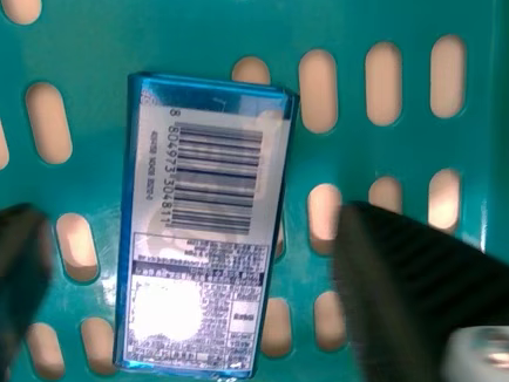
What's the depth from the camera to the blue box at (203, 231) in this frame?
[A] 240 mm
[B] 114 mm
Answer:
[B] 114 mm
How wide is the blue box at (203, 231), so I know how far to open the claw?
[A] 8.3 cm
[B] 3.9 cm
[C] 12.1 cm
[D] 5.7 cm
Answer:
[B] 3.9 cm
